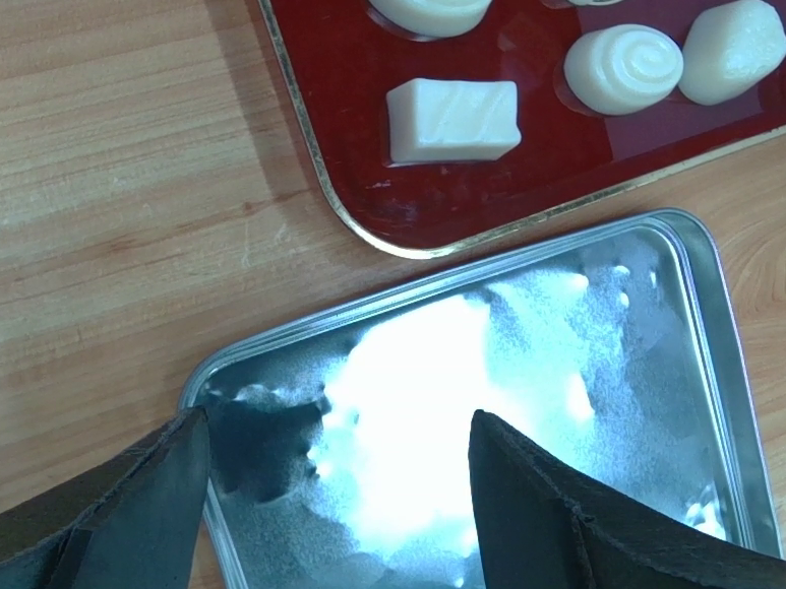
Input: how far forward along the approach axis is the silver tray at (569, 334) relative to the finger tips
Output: 63 mm.
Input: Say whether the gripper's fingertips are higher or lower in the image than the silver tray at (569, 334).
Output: In the image, the gripper's fingertips appear lower than the silver tray at (569, 334).
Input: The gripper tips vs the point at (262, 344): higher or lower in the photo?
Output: In the photo, the gripper tips appear lower than the point at (262, 344).
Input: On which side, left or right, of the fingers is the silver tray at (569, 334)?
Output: The answer is right.
